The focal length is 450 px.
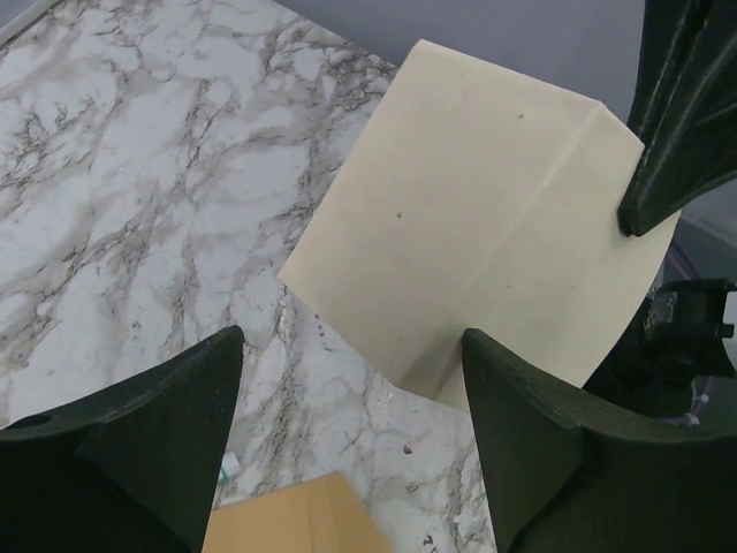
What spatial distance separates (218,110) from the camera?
519 millimetres

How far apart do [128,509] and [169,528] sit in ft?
0.065

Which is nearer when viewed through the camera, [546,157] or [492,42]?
[546,157]

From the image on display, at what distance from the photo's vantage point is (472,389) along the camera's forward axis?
0.135 meters

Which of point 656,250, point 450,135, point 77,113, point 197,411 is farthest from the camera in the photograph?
point 77,113

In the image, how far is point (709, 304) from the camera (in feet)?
1.303

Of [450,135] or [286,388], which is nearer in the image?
[450,135]

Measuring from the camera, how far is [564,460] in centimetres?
7.1

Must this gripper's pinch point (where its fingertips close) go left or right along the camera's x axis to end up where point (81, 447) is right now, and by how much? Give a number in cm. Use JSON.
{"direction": "left", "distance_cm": 3.6}

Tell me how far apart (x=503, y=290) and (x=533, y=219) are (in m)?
0.022

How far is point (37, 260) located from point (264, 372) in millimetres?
231

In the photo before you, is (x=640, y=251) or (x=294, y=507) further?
(x=294, y=507)

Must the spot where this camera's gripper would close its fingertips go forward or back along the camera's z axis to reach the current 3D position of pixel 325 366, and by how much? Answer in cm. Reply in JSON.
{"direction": "forward", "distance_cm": 29.1}

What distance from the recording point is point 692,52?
13.6 centimetres

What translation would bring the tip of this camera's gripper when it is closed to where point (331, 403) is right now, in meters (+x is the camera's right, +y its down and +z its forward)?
(-0.033, 0.097, 0.279)

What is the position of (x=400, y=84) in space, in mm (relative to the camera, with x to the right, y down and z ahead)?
(9, -62, 142)

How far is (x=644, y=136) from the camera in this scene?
0.141 m

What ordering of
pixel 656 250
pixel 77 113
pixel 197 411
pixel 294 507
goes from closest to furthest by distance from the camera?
pixel 197 411 < pixel 656 250 < pixel 294 507 < pixel 77 113

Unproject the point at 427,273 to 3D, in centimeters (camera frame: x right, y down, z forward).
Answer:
(1.6, -0.2, 13.3)

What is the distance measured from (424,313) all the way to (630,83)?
0.578 metres

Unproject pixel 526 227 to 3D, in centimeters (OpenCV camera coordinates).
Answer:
(4.3, -1.5, 12.6)

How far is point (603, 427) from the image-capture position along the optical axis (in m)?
0.070

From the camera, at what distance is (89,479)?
0.068 m

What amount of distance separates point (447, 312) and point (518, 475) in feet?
0.160

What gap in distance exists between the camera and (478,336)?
134 millimetres

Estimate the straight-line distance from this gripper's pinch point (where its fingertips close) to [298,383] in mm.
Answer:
296
